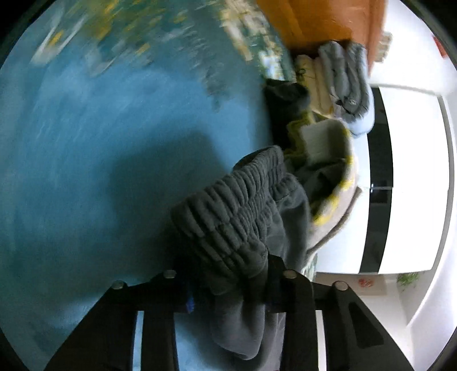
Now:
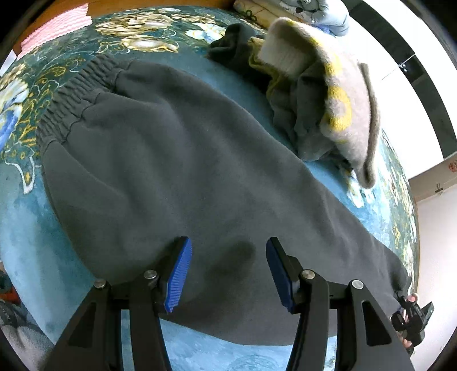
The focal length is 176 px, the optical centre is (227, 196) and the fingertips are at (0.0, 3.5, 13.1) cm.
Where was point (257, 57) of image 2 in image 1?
[299, 128]
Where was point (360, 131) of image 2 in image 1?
[324, 231]
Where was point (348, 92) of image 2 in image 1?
[340, 204]
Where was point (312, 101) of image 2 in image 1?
[312, 192]
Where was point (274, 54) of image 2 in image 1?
[313, 137]
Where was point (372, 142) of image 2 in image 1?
[324, 240]
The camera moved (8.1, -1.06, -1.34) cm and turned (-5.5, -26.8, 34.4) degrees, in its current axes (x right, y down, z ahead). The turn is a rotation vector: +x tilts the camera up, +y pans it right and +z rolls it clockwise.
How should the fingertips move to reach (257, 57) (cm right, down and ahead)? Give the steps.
Same point in image 1: (299, 128)
Lens distortion: noticeable, but triangulation still works here
Without the rotation = (299, 128) rotated by (5.5, 26.8, -34.4) degrees = (342, 13)
Shift in x = 342 − 257 = 85 px
Pixels from centre = 342 − 227 = 115 px
Depth = (focal length × move right − pixels from centre × move ahead) / shift = (176 × 8.1 − 115 × (-1.34)) / 85 = (1425.6 − (-154.1)) / 85 = 1579.7 / 85 = 18.6 cm
Right of the camera ≈ 4.2 cm
Down from the camera ≈ -19.4 cm
From the fingertips = (right, down, depth) − fingertips = (4.2, -19.4, 18.6) − (0.0, 3.5, 13.1) = (4.2, -22.9, 5.5) cm
Between the fingers? no
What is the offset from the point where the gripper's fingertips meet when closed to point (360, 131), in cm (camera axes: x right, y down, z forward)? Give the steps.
Same point in image 1: (324, 231)
Lens distortion: too large to triangulate
Depth by eye ≈ 17.0 cm
Right of the camera ≈ 17.6 cm
Down from the camera ≈ -8.6 cm
From the fingertips = (right, down, depth) − fingertips = (17.6, -8.6, 17.0) − (0.0, 3.5, 13.1) = (17.6, -12.1, 3.9) cm
Between the fingers? no
